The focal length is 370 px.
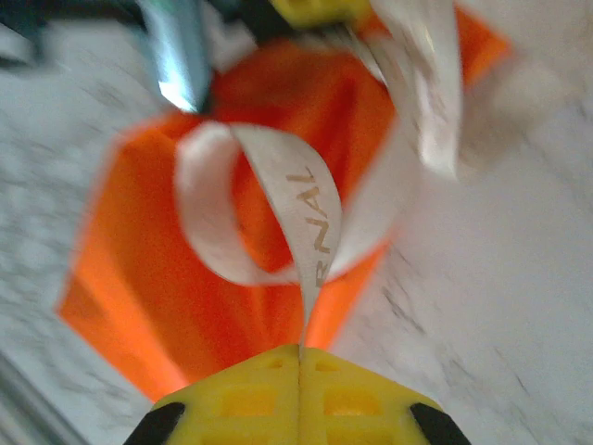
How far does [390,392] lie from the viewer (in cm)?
6.8

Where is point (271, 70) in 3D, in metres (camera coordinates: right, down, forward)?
(-0.010, -0.063, 0.147)

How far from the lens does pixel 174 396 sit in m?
0.067

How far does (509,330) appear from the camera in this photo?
0.178 meters

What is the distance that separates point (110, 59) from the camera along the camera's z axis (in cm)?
24.3

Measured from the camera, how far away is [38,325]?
267 mm

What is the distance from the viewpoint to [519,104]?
17.4 cm

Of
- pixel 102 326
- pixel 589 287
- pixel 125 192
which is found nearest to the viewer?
pixel 125 192

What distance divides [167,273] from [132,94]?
5.75 inches

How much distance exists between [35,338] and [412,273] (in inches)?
10.73

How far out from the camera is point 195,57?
0.112 m

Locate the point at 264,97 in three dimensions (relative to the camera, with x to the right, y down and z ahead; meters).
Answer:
(-0.013, -0.052, 0.147)

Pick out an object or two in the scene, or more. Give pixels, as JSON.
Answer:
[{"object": "ribbon", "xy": [310, 209]}]

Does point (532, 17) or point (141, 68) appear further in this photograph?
point (141, 68)

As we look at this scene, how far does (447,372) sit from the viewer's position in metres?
0.186

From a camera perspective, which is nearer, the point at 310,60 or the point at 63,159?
the point at 310,60

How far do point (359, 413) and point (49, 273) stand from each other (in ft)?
0.887

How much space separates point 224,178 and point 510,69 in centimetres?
14.6
